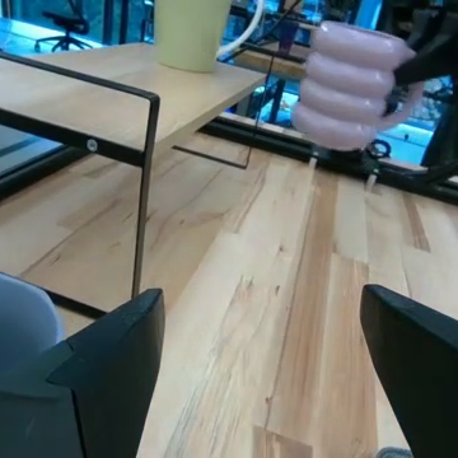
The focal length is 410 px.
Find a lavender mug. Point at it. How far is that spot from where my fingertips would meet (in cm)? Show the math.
Where the fingertips would meet: pixel (261, 305), depth ~ 11.0 cm
Lavender mug: pixel (359, 55), depth ~ 35.8 cm
Ahead = object depth - fingertip depth = 35.8 - 11.0 = 24.8 cm
Right of the fingertips ~ 10.9 cm
Down from the fingertips ~ -17.5 cm
Straight-line distance = sqrt(ahead**2 + right**2 + down**2) = sqrt(24.8**2 + 10.9**2 + (-17.5)**2) = 32.3 cm
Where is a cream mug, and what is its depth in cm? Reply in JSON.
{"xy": [186, 50], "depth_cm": 48.4}
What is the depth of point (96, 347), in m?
0.071
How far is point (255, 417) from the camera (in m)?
0.278
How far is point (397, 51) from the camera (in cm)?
35.8
